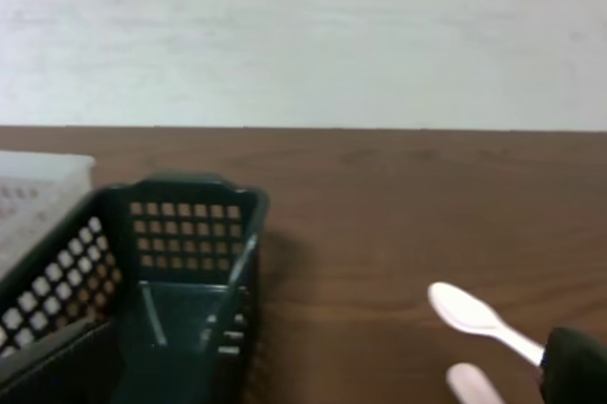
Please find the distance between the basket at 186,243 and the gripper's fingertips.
26.3 centimeters
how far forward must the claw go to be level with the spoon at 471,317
18.0 centimeters
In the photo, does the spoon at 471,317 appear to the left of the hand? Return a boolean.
false
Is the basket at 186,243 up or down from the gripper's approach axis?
down
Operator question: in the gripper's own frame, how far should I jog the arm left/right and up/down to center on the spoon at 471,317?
10.0 centimeters right, 14.0 centimeters down
